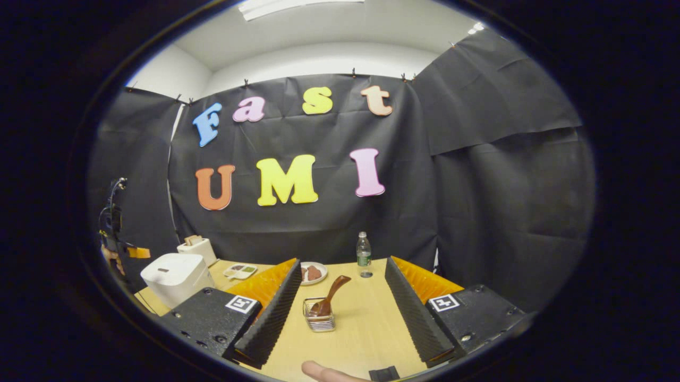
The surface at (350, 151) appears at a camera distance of 98 cm.
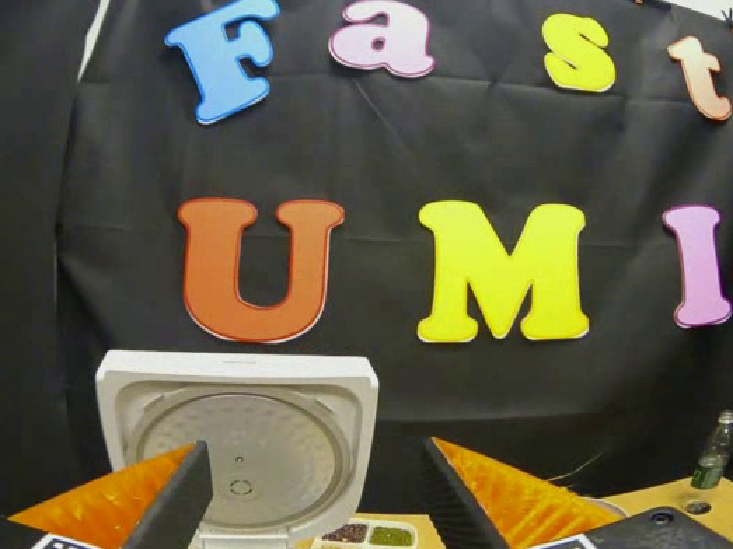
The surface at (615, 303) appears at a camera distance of 84 cm.
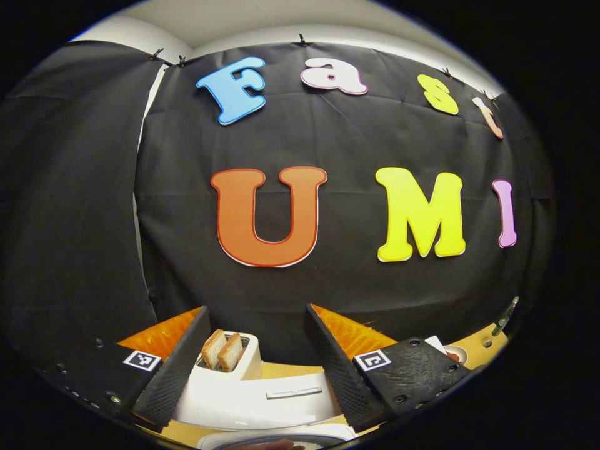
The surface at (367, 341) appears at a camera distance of 10 cm.
